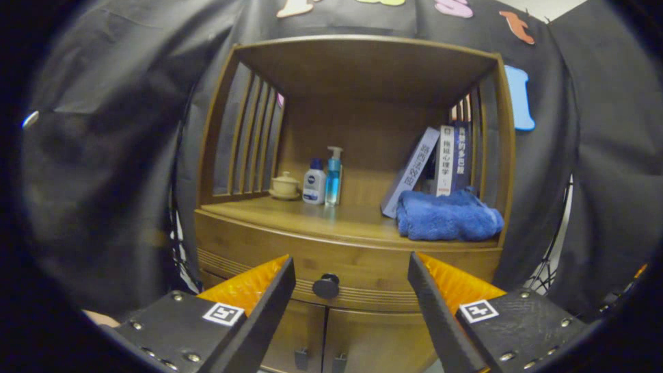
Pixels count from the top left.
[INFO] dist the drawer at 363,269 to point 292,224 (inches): 5.6
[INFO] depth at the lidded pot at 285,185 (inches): 24.4
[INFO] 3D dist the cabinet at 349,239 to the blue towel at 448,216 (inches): 6.0
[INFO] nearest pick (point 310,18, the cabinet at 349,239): cabinet at 349,239
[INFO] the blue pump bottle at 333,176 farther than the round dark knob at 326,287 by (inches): 13.4
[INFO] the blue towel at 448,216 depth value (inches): 11.7
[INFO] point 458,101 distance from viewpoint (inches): 20.2
